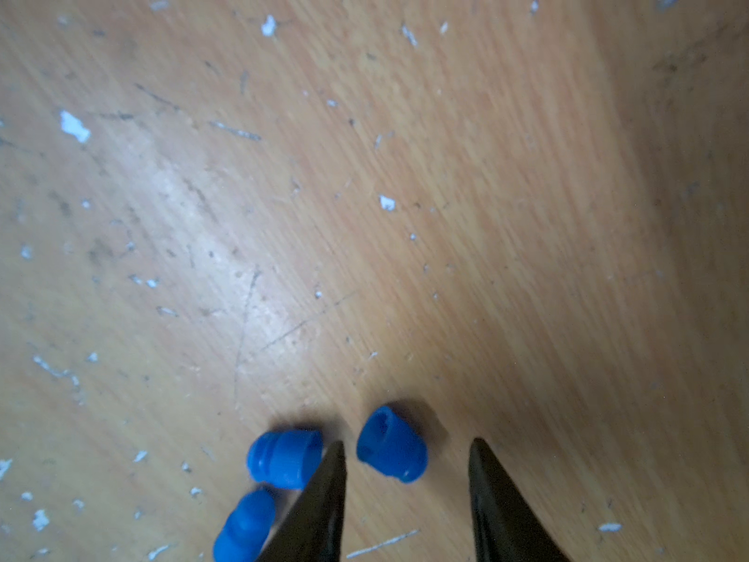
Aligning the TCP with the small blue stopper near (245, 531) requires a shift to the left.
Judging by eye, the small blue stopper near (245, 531) is 4.3 inches from the camera.
